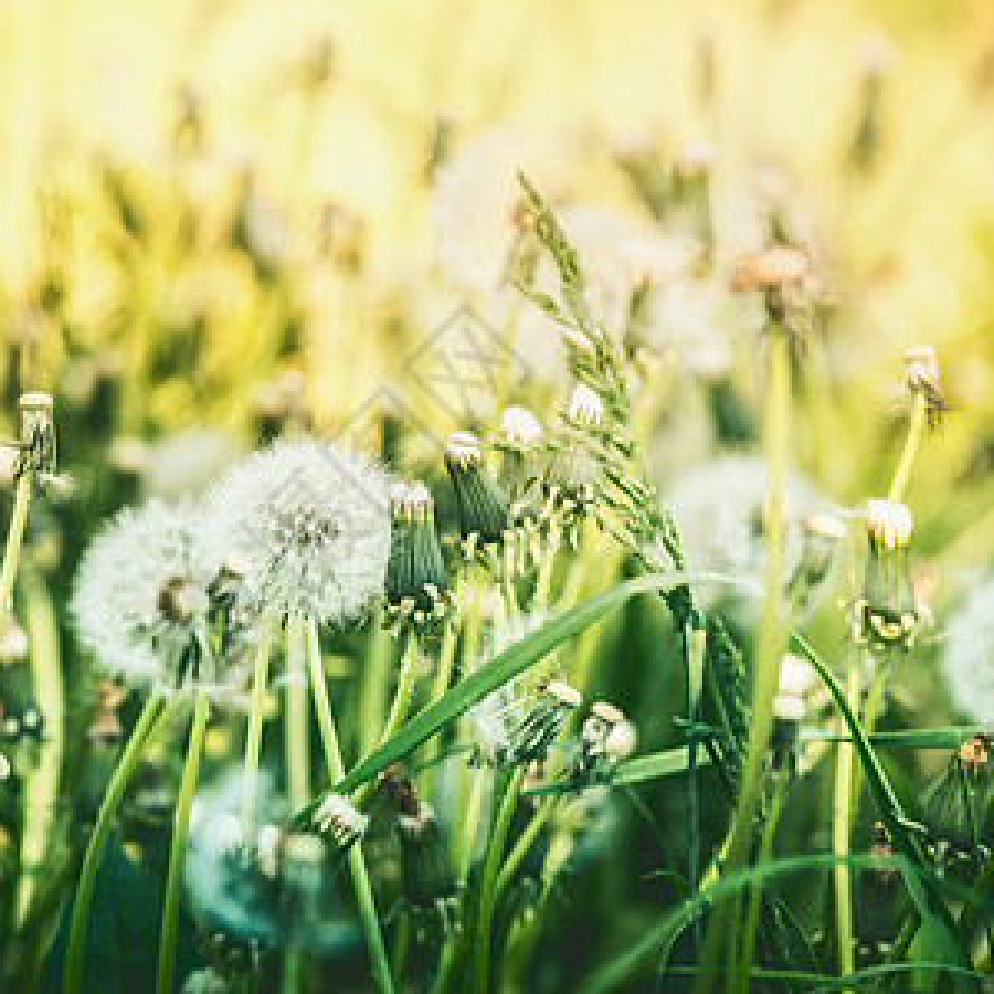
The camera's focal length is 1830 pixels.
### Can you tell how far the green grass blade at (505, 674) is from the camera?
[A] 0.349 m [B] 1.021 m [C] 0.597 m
[A] 0.349 m

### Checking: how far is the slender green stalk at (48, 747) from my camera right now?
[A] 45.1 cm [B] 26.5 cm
[A] 45.1 cm

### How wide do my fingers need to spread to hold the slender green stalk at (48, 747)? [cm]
0.5 cm

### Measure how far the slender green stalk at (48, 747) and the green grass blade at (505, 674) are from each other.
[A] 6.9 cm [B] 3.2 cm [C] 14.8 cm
[C] 14.8 cm

